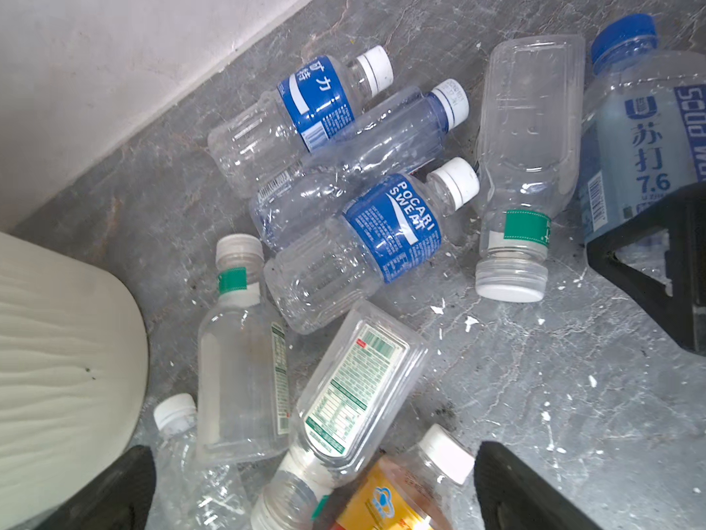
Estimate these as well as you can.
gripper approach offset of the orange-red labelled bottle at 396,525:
4.5 cm.
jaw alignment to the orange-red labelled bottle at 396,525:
Right by 4.6 cm, down by 11.0 cm.
